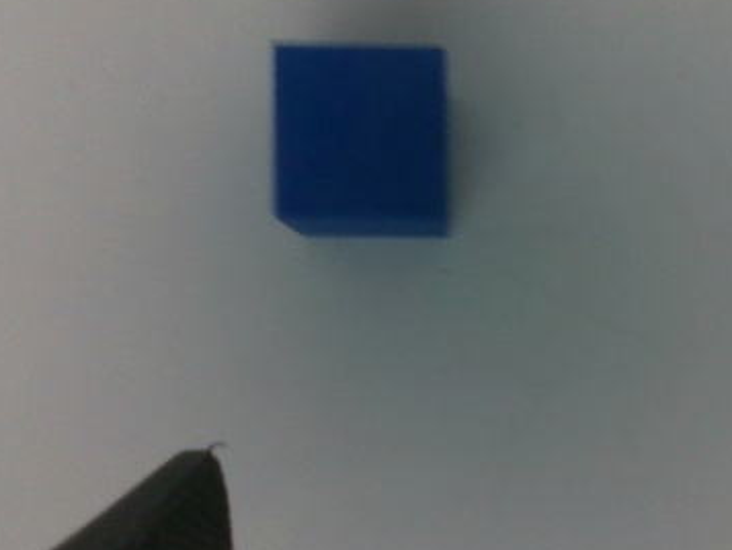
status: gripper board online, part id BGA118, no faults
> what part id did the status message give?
BGA118
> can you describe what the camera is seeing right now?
a plain blue cube sits on a smooth, pale greyish-white surface. a dark, blurry pointed shape pokes in from the bottom left corner, probably part of the gripper. the rest of the surface looks mostly empty.
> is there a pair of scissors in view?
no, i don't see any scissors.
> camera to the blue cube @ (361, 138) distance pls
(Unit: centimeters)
Roughly 26.3 centimeters.
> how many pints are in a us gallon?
there are 8 us pints in a us gallon.
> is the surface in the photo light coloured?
yes, it's pale grey-white
